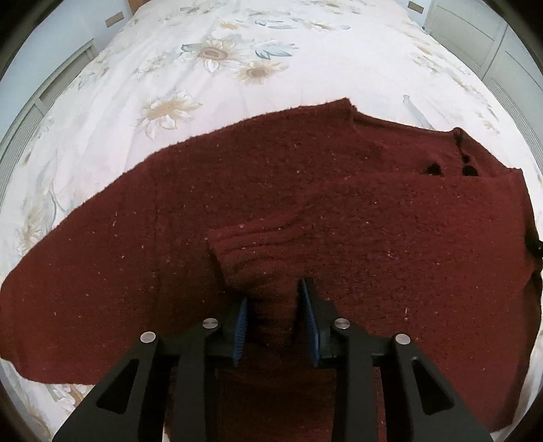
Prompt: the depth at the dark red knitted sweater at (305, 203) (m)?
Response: 0.131 meters.

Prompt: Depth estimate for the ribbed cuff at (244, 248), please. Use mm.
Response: 118 millimeters.

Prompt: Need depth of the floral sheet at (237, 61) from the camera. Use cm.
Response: 21.5 centimeters.

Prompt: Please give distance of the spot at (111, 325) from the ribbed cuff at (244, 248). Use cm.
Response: 12.2 centimeters.

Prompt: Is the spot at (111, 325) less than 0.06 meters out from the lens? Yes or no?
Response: No.

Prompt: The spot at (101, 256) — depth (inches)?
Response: 4.9 inches.

